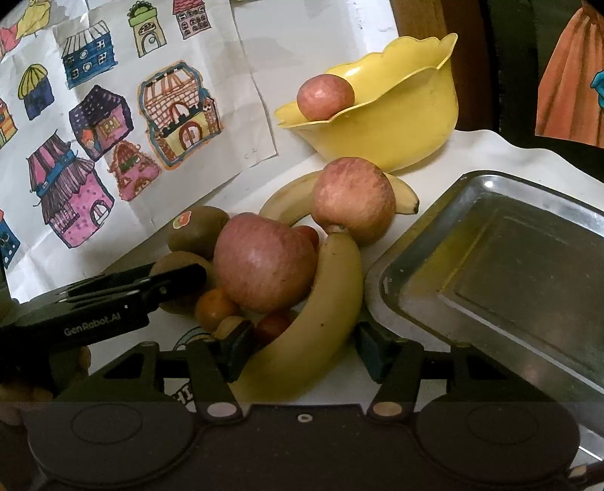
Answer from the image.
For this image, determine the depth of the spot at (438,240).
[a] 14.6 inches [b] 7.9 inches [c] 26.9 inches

b

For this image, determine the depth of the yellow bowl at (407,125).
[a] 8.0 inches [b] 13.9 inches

a

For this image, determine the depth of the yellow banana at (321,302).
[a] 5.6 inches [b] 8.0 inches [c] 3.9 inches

a

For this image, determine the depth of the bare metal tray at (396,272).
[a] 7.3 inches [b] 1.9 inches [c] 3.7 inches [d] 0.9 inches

a

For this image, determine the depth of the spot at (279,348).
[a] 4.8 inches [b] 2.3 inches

a

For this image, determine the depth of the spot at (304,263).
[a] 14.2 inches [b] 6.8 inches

b

